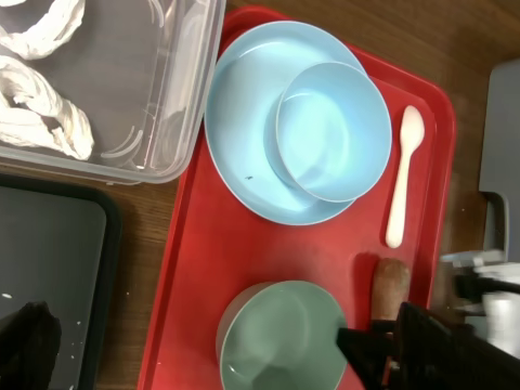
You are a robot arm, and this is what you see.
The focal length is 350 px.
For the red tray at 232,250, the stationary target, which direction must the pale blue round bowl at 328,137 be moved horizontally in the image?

left

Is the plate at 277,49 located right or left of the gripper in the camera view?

right

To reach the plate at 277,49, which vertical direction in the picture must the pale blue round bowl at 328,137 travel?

up

